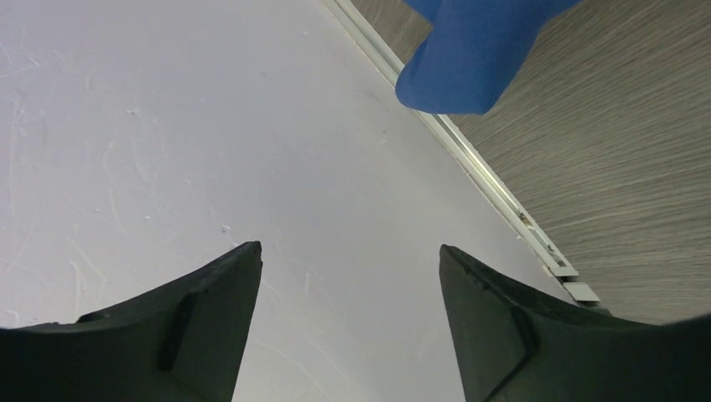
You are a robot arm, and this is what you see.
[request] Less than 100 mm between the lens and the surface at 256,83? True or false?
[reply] False.
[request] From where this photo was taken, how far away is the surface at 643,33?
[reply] 155 mm.
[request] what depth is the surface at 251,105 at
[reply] 312 mm.
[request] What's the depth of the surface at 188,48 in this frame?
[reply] 302 mm.
